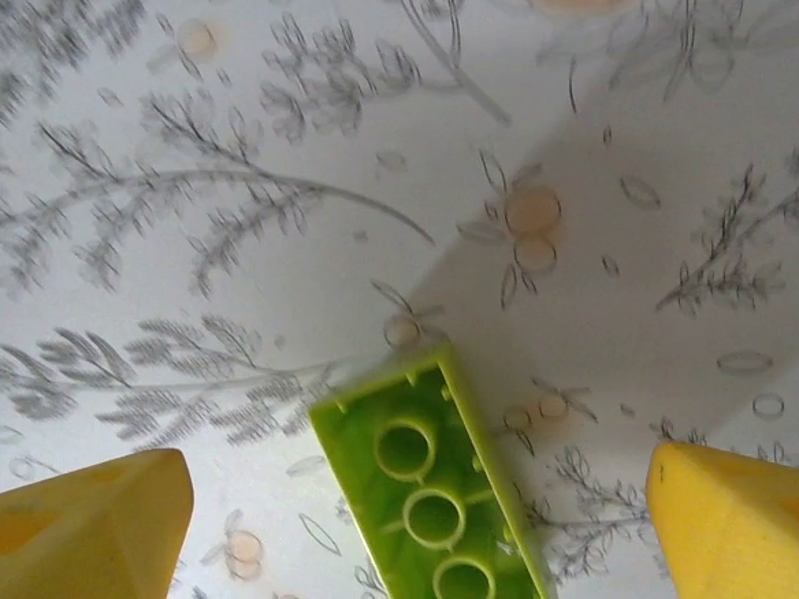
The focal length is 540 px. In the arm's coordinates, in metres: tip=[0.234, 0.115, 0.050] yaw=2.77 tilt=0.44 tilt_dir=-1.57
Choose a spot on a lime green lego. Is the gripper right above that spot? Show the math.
Lime green lego: pixel (434, 503)
Where the gripper would land: (433, 437)
Error right in the picture ≈ -0.001 m
Error up in the picture ≈ -0.017 m
Picture right, in the arm's axes = (cos(yaw), sin(yaw)) = (cos(2.77), sin(2.77)) = (-0.932, 0.363)
Picture up, in the arm's axes = (-sin(yaw), cos(yaw)) = (-0.363, -0.932)
Move = error right × picture right + error up × picture up = -0.001 × (-0.932, 0.363) + (-0.017) × (-0.363, -0.932) = (0.007, 0.015) m
New position = tip + move = (0.234, 0.115) + (0.007, 0.015) = (0.241, 0.130) m
Length of the move = √(0.007² + 0.015²) = 0.017 m
Lined up (within 0.02 m)? 0.017 < 0.02, so yes
